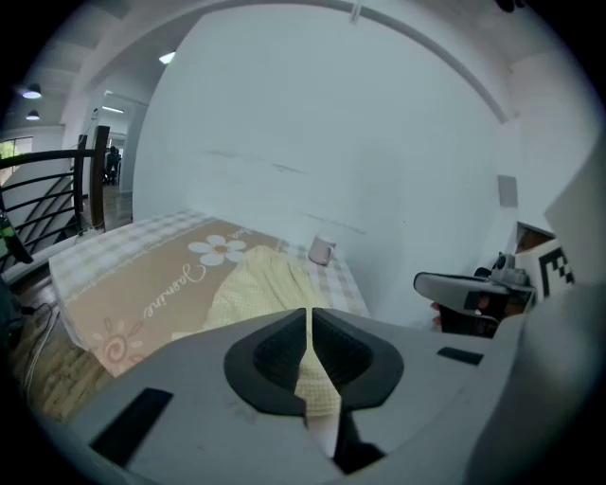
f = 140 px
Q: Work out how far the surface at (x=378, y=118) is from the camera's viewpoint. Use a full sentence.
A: From where the picture was taken, the surface at (x=378, y=118) is about 44 cm away.
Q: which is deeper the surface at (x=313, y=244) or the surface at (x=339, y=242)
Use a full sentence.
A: Between the surface at (x=313, y=244) and the surface at (x=339, y=242), the object deeper in the scene is the surface at (x=339, y=242).
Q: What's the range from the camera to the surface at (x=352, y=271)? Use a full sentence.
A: The z-distance from the camera to the surface at (x=352, y=271) is 65 cm.
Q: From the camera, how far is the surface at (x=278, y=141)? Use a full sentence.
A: In camera coordinates, the surface at (x=278, y=141) has a depth of 49 cm.
